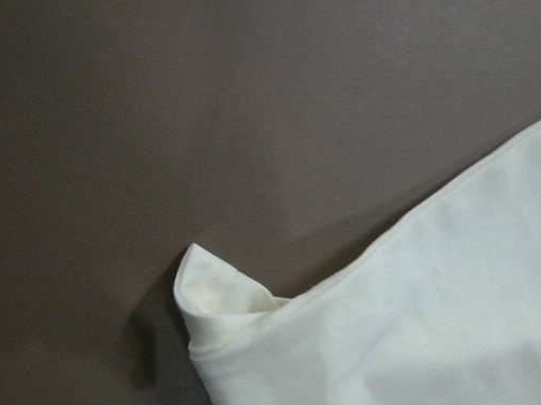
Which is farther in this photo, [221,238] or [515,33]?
[515,33]

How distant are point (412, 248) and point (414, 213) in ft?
0.046

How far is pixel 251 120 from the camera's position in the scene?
190mm

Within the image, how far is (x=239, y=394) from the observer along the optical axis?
0.165m

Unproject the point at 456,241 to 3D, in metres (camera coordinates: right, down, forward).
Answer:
(0.079, 0.017, 0.216)

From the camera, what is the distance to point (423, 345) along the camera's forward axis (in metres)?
0.203

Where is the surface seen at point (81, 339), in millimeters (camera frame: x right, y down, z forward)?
(-67, 49, 174)

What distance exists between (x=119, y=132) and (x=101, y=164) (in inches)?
0.52

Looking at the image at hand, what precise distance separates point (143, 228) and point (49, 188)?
1.38 inches

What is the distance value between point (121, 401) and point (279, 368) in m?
0.060

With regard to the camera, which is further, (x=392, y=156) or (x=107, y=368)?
(x=392, y=156)

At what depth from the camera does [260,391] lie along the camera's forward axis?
0.168 m

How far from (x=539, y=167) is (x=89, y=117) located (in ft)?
0.626

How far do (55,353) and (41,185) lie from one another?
0.059 m

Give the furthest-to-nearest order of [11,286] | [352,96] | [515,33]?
[515,33], [352,96], [11,286]

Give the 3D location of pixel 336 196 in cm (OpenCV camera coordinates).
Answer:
(2.6, -0.2, 20.1)

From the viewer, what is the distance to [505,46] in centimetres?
22.2

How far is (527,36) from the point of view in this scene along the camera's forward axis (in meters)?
0.226

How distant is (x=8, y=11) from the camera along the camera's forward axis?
0.165 meters

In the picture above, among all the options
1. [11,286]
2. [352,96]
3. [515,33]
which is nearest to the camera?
[11,286]

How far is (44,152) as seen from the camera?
6.66 inches

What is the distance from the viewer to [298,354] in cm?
17.3
